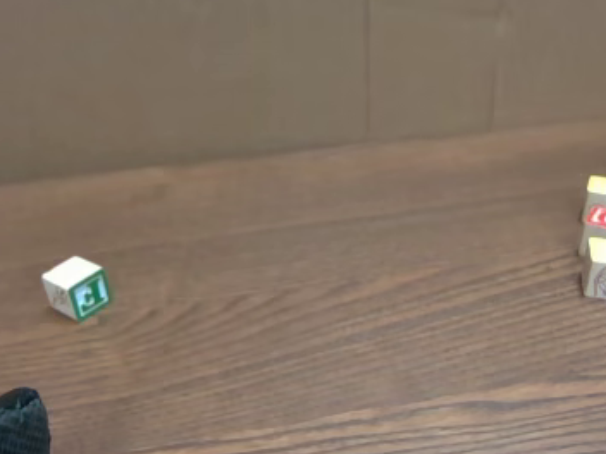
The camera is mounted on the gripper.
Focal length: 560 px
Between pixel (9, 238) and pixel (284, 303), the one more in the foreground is pixel (284, 303).
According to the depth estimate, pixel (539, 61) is 610 mm from the camera.
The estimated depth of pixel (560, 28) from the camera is 595 mm.
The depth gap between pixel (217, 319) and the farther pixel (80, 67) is 185 mm.
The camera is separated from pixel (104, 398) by 327 mm.
